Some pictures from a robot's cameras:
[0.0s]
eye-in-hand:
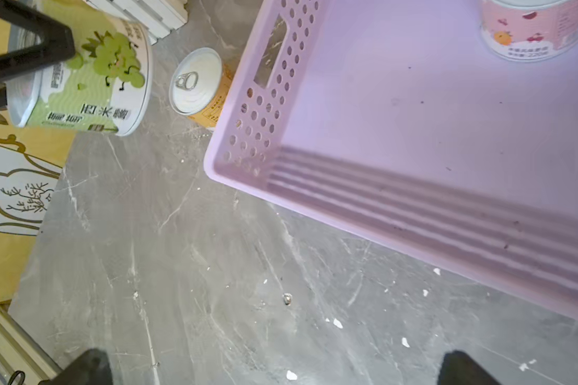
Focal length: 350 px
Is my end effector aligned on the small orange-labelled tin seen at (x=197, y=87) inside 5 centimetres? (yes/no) no
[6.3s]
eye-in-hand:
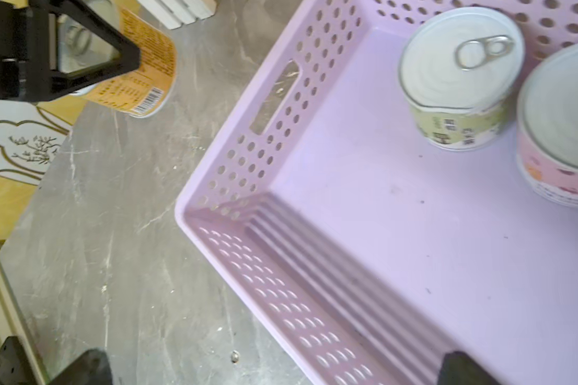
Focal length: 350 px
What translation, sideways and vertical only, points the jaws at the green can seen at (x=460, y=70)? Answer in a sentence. Move 12.8 centimetres to the right and 3.7 centimetres up to align with the green can seen at (x=460, y=70).
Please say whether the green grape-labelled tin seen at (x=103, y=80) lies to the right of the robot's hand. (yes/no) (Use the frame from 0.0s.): no
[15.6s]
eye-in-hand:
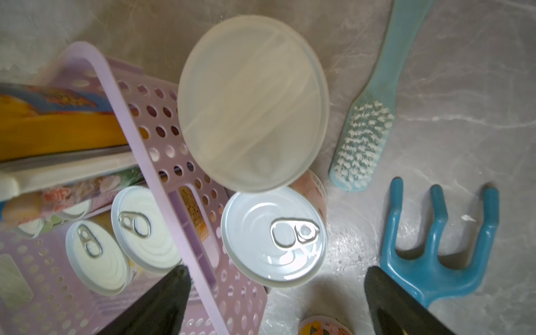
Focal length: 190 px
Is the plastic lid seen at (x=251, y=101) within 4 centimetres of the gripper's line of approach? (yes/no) no
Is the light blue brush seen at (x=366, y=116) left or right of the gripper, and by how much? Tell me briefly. Probably 6.9 centimetres to the right.
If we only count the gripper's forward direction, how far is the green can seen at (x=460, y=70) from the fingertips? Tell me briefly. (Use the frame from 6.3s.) Estimated 17.7 centimetres.
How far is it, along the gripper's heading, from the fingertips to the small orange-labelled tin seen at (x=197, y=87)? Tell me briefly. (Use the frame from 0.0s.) The small orange-labelled tin seen at (x=197, y=87): 31.4 centimetres.
